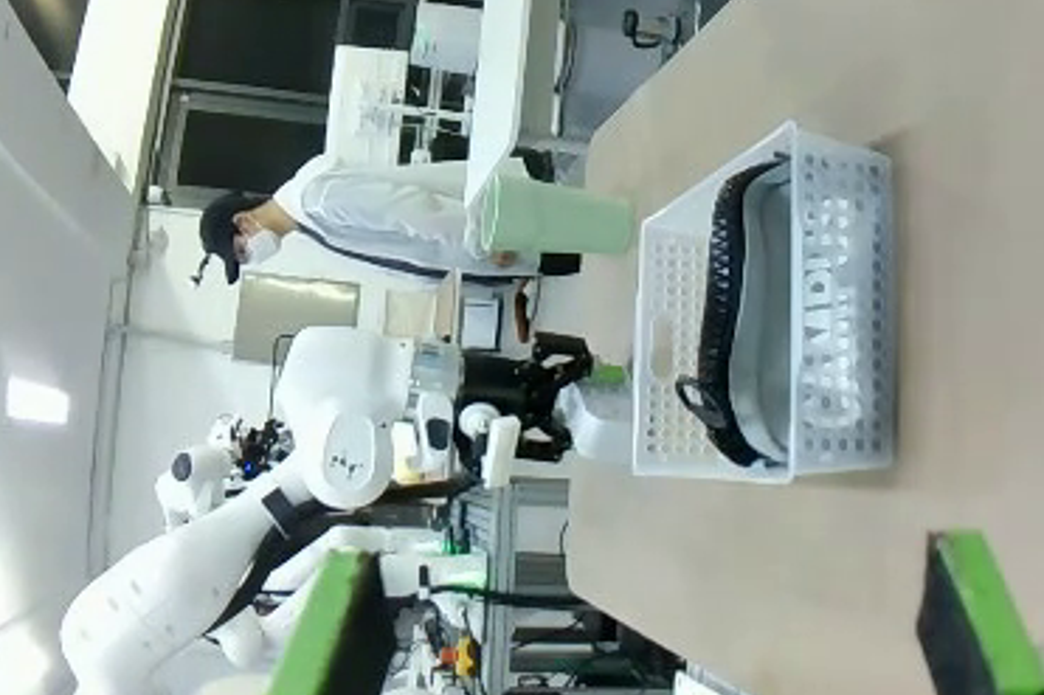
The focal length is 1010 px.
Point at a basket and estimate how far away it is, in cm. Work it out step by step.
Location: (845, 341)
Edges: (765, 142), (765, 482)
Span in pixels = 482 − 142 = 340 px
True span ≈ 21.2 cm
Distance from the camera = focal length × true span ÷ span in pixels = 1010 × 21.2 ÷ 340 = 63.0 cm
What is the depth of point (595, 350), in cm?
122.4
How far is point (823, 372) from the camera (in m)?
0.577
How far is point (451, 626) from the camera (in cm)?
238.4
